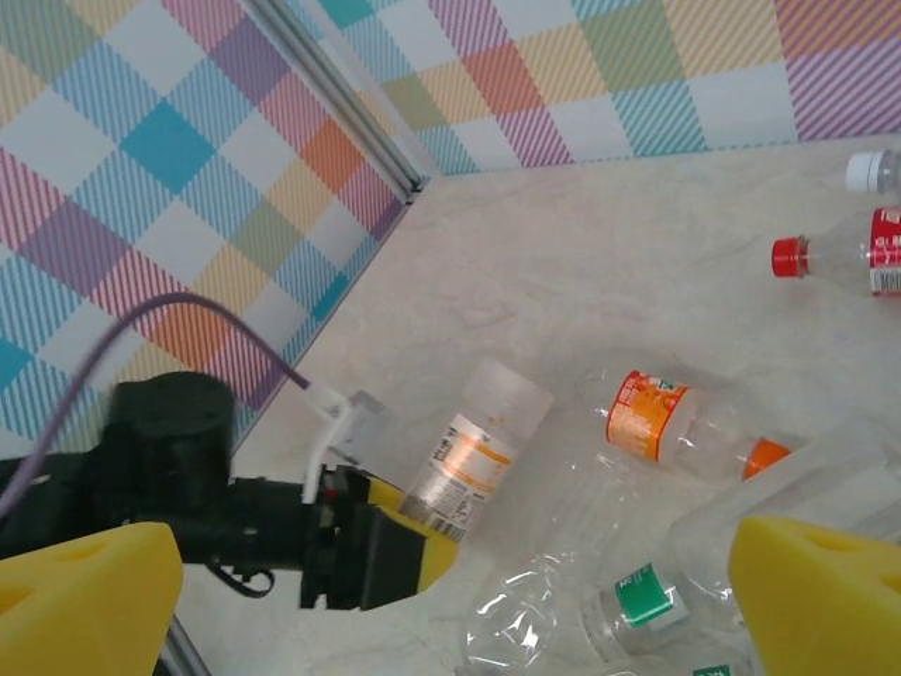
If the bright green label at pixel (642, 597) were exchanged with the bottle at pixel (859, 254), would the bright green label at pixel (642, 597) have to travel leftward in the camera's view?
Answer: No.
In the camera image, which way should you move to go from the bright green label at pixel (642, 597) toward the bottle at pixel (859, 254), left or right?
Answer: Right.
